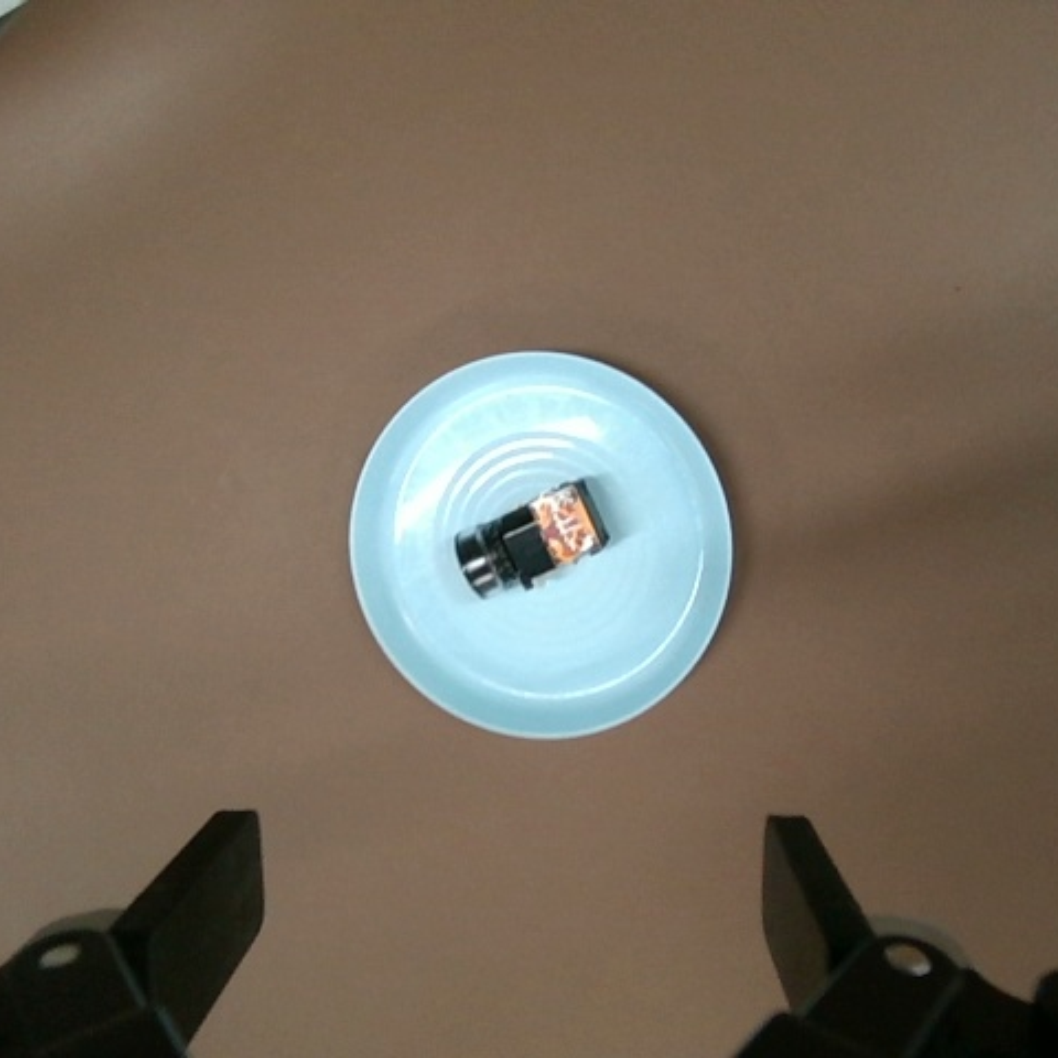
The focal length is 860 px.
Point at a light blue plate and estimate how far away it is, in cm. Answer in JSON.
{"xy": [563, 660], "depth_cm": 42.2}
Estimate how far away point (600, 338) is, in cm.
40.2
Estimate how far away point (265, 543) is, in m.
0.447
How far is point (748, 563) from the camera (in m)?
0.406
